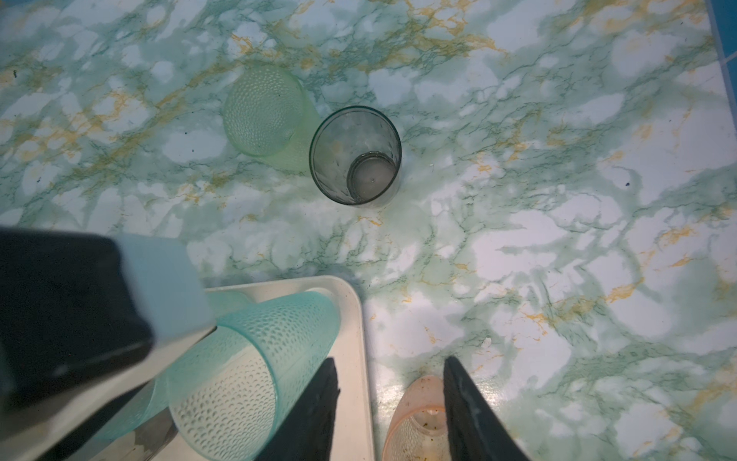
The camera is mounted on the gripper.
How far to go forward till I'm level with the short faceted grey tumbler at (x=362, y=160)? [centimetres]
21.4 cm
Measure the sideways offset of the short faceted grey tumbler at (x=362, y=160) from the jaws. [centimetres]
Left by 2.4 cm
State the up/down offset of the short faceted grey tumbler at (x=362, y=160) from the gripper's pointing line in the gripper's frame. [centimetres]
Up by 2.2 cm
